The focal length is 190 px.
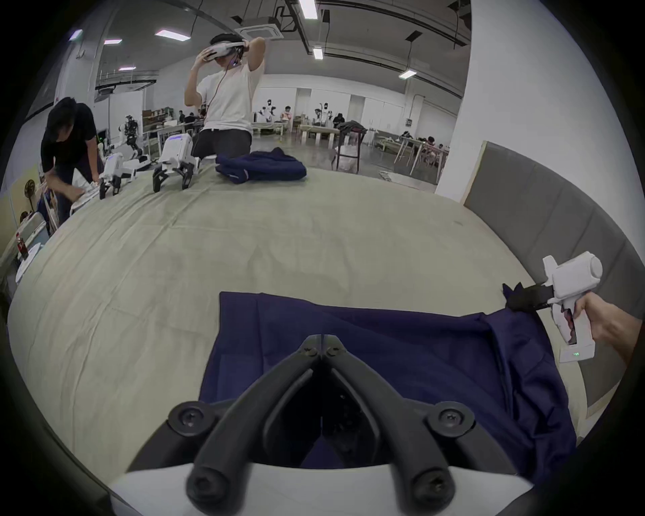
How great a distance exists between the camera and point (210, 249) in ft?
0.953

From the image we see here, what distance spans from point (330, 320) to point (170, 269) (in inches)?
10.29

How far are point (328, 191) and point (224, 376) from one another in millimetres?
536

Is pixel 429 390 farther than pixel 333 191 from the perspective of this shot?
No

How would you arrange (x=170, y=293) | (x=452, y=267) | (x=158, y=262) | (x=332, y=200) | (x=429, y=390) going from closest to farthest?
(x=429, y=390) → (x=170, y=293) → (x=158, y=262) → (x=452, y=267) → (x=332, y=200)

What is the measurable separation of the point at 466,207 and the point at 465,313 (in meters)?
0.823

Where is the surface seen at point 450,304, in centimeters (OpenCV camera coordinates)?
(21.8, 7.9, 27.3)

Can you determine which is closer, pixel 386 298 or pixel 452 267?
pixel 386 298

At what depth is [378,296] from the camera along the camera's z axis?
0.881ft

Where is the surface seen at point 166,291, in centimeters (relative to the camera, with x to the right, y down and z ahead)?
(-22.3, 4.7, 21.2)

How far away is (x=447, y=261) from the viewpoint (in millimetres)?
367

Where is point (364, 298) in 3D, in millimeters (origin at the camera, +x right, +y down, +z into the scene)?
(60, 56, 263)

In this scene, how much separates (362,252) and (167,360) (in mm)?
340

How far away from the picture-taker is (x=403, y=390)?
0.137 meters

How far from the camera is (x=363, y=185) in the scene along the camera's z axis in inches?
26.20

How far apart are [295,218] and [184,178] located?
43.2 cm

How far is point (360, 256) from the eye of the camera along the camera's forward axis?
334 mm

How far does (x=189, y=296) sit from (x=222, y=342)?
90 millimetres

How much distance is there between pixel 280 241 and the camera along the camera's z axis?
0.333m

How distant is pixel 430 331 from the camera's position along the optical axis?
0.186 m

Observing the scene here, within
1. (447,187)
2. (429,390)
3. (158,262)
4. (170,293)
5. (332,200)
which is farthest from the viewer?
(447,187)

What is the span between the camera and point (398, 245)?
0.380 meters

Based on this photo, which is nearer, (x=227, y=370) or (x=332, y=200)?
(x=227, y=370)
